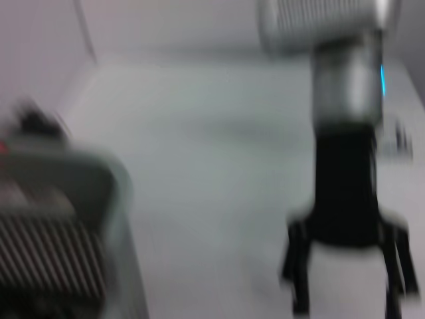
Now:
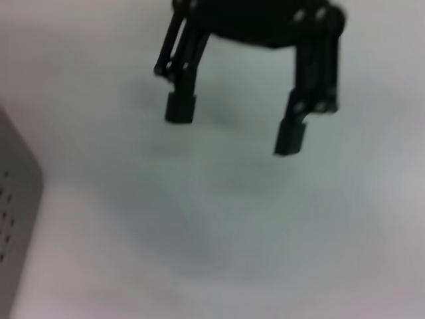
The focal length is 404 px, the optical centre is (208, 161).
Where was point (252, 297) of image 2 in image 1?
out of view
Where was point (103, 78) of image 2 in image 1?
[191, 264]
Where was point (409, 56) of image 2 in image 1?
[413, 245]
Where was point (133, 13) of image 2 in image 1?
[208, 216]
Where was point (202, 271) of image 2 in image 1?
out of view
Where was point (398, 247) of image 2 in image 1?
out of view
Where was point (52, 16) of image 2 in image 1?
[153, 220]
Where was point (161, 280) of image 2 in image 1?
out of view
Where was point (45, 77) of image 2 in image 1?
[150, 264]
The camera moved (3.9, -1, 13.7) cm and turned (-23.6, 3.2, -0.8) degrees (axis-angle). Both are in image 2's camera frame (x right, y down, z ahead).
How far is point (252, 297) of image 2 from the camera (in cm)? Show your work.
Same point in image 1: out of view, so can't triangulate
Estimated depth ≈ 24.8 cm
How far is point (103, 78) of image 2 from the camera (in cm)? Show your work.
Same point in image 1: (191, 264)
Lens distortion: small
With the camera's turn undone = (191, 264) rotated by (23.6, -3.2, 0.8) degrees = (168, 94)
Shift in x = 168 - 103 = 65 px
Pixels from centre = 168 - 208 = -40 px
Depth = (focal length * move right - pixels from centre * move ahead) / shift = (404 * 3.9 - (-40) * 13.7) / 65 = (1575.6 - (-548)) / 65 = 2123.6 / 65 = 32.7 cm
